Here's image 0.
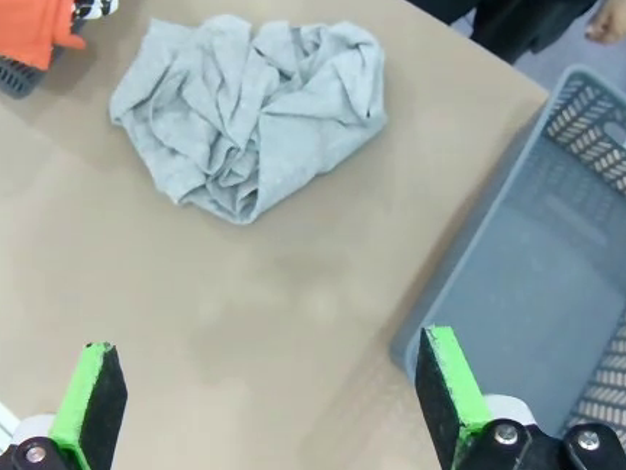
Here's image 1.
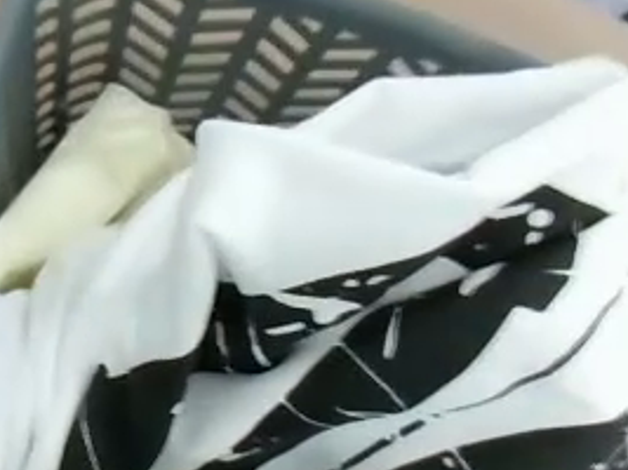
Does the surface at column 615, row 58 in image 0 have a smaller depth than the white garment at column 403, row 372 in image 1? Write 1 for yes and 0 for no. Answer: 0
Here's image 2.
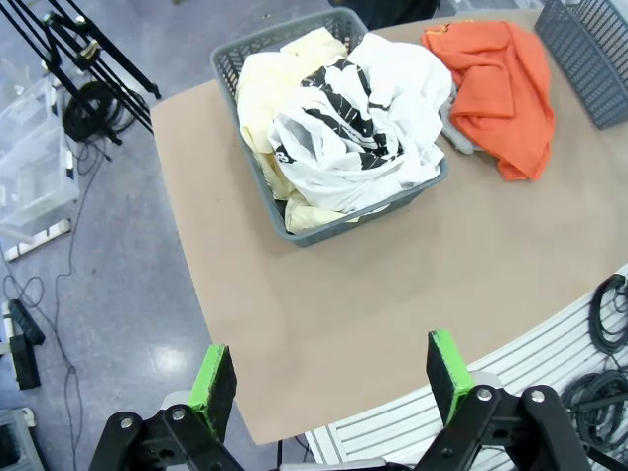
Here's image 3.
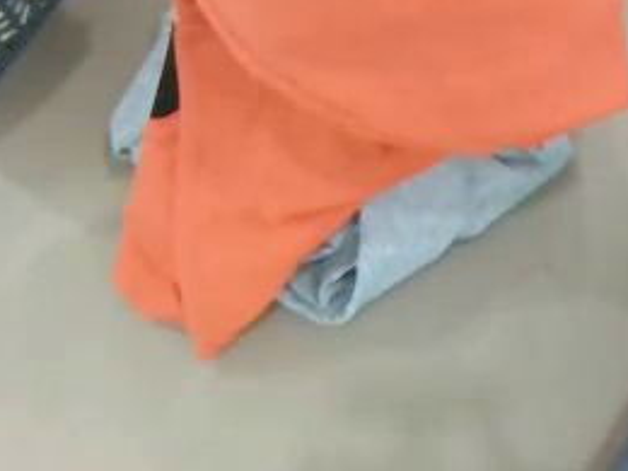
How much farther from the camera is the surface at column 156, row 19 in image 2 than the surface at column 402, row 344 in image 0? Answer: 1249 mm.
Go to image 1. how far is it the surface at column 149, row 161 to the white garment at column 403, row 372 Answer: ~119 mm.
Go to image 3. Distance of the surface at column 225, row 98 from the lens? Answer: ~349 mm.
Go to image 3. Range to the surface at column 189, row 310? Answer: ~454 mm.
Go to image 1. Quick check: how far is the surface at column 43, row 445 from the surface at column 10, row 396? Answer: ~20 mm.
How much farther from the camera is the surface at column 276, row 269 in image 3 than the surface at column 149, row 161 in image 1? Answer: 195 mm.
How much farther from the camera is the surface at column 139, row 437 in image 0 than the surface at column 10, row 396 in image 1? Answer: 288 mm.
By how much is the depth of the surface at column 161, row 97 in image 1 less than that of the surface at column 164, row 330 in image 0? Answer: 201 mm.
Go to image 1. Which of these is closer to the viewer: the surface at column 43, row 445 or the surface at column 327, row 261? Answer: The surface at column 327, row 261.
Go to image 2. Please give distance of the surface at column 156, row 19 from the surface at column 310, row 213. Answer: ~1954 mm.
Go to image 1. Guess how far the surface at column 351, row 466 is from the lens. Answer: ~156 mm.
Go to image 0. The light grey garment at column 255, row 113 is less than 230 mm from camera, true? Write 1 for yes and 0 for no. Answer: 0
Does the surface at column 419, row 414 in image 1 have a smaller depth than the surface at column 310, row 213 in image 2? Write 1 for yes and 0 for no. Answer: 1
